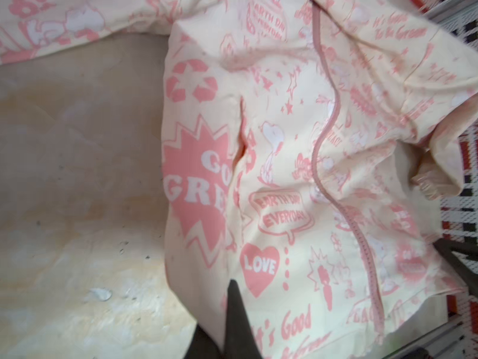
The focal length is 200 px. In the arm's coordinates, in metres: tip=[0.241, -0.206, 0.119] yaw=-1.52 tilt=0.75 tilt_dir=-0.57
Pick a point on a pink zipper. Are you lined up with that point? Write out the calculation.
Pink zipper: pixel (364, 246)
Going straight down, the gripper lands at: (167, 248)
Error right in the picture ≈ 0.187 m
Error up in the picture ≈ -0.003 m
Picture right, in the arm's axes = (cos(yaw), sin(yaw)) = (cos(-1.52), sin(-1.52)) = (0.051, -0.999)
Picture up, in the arm's axes = (-sin(yaw), cos(yaw)) = (0.999, 0.051)
Move = error right * picture right + error up * picture up = 0.187 * (0.051, -0.999) + (-0.003) * (0.999, 0.051) = (0.007, -0.187) m
Target = tip + move = (0.241, -0.206) + (0.007, -0.187) = (0.248, -0.393) m
Length of the move = sqrt(0.007^2 + (-0.187)^2) = 0.187 m
Lined up (within 0.02 m)? 0.187 >= 0.02, so no
